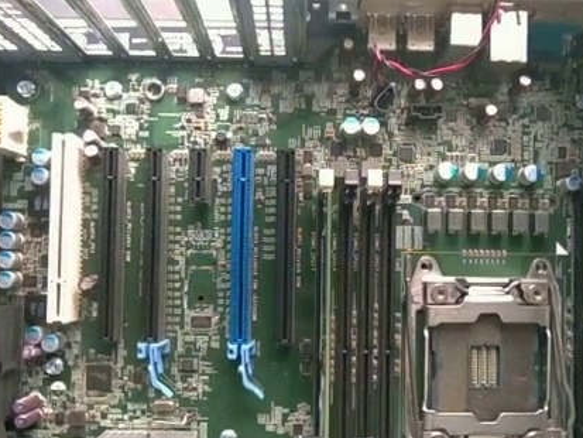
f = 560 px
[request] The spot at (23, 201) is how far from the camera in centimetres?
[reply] 27.2
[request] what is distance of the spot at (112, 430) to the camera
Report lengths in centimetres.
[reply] 26.3
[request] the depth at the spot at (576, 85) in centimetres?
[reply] 27.5
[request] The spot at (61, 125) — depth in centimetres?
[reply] 27.5
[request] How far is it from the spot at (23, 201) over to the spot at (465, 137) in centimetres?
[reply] 21.8
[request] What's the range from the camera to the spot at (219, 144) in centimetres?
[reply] 27.4
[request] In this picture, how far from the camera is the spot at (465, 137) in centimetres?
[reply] 27.3
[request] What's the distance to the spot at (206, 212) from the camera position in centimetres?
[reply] 27.2
